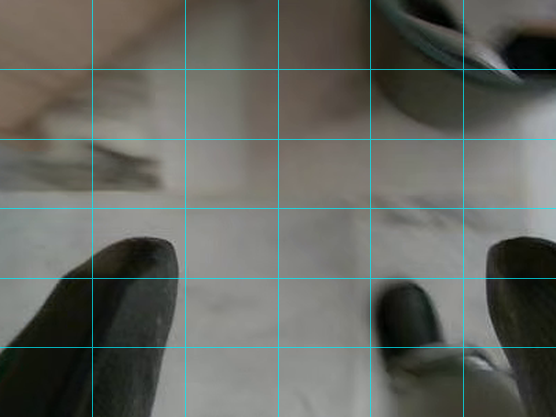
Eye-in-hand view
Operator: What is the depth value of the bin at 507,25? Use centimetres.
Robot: 35.4cm or so.
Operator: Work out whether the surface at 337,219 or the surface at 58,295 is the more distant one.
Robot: My answer is the surface at 337,219.
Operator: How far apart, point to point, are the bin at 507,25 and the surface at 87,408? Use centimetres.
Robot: They're about 36.6cm apart.
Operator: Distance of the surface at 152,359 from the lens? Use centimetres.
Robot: That's 8.8cm.
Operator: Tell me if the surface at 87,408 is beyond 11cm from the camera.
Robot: Nope
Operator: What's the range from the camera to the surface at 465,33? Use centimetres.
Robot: Roughly 38.8cm from the viewpoint.
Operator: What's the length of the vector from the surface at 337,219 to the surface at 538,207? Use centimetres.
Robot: Looks like 22.7cm.
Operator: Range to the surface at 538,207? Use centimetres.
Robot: 62.0cm, roughly.
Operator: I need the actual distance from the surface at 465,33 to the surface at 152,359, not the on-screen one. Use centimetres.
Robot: Roughly 36.7cm in a straight line.
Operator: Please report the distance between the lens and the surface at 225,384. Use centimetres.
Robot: Looks like 64.1cm.
